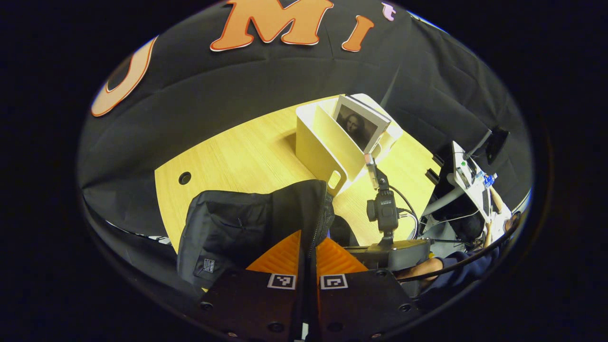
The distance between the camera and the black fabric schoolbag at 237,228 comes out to 12.4 in.
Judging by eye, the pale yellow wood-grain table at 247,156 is 19.7 in from the camera.
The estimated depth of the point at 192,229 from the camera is 10.2 in.
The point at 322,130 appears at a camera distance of 17.6 in.
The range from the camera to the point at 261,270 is 3.0 in.
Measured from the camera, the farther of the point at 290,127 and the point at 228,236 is the point at 290,127.
